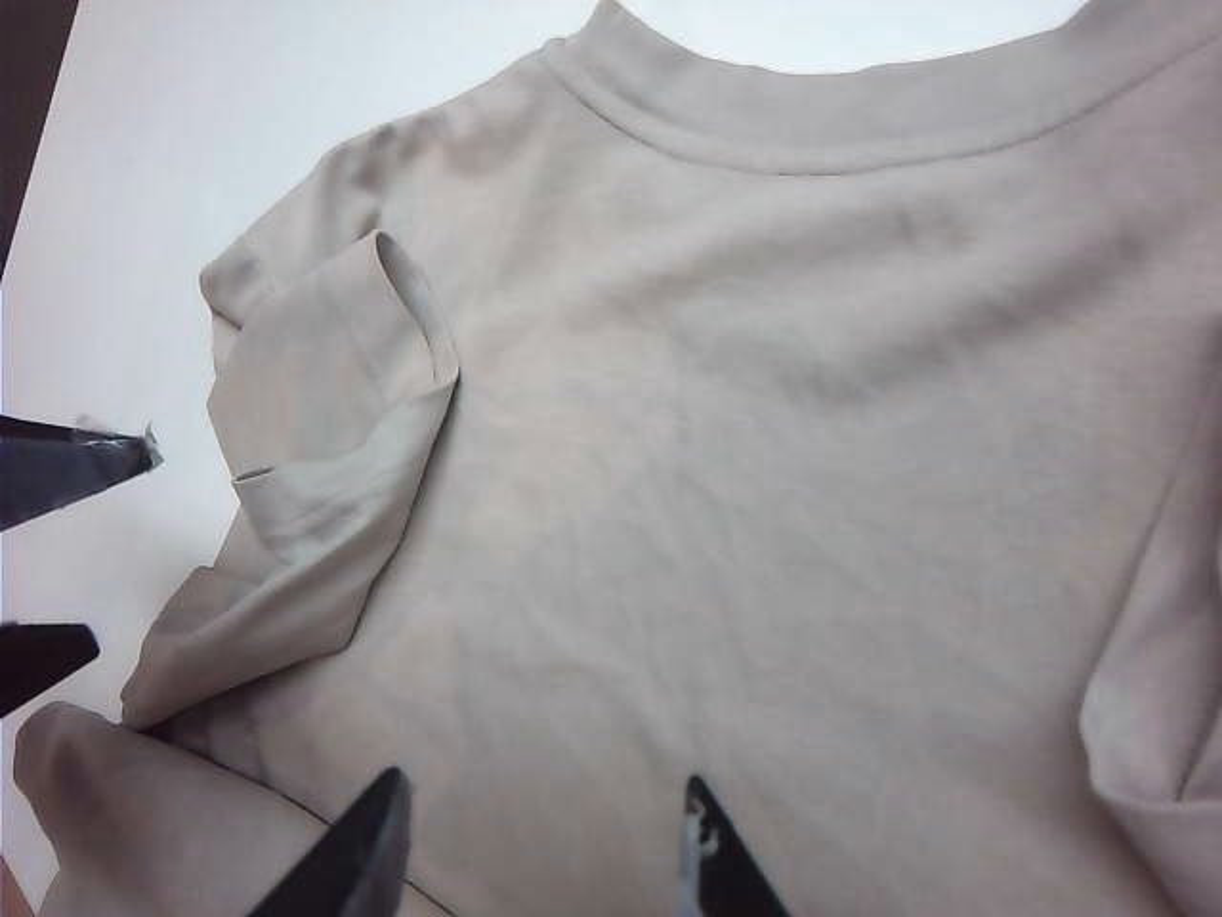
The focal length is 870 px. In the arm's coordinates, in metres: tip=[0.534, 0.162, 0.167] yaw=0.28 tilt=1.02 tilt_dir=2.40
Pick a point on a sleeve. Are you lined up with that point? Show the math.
Sleeve: pixel (333, 348)
Going straight down, the gripper lands at: (940, 753)
Offset right in the picture ≈ -0.190 m
Offset up in the picture ≈ 0.124 m
Picture right, in the arm's axes = (cos(yaw), sin(yaw)) = (cos(0.28), sin(0.28)) = (0.961, 0.276)
Picture up, in the arm's axes = (-sin(yaw), cos(yaw)) = (-0.276, 0.961)
Move = offset right * picture right + offset up * picture up = -0.190 * (0.961, 0.276) + 0.124 * (-0.276, 0.961) = (-0.217, 0.067) m
New position = tip + move = (0.534, 0.162) + (-0.217, 0.067) = (0.317, 0.229) m
Distance to move = sqrt((-0.217)^2 + 0.067^2) = 0.227 m
Lined up (within 0.02 m)? 0.227 >= 0.02, so no
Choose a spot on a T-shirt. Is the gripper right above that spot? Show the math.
T-shirt: pixel (736, 425)
Going straight down, the gripper lands at: (940, 753)
Offset right in the picture ≈ -0.045 m
Offset up in the picture ≈ 0.078 m
Picture right, in the arm's axes = (cos(yaw), sin(yaw)) = (cos(0.28), sin(0.28)) = (0.961, 0.276)
Picture up, in the arm's axes = (-sin(yaw), cos(yaw)) = (-0.276, 0.961)
Move = offset right * picture right + offset up * picture up = -0.045 * (0.961, 0.276) + 0.078 * (-0.276, 0.961) = (-0.065, 0.063) m
New position = tip + move = (0.534, 0.162) + (-0.065, 0.063) = (0.469, 0.225) m
Distance to move = sqrt((-0.065)^2 + 0.063^2) = 0.091 m
Lined up (within 0.02 m)? 0.091 >= 0.02, so no
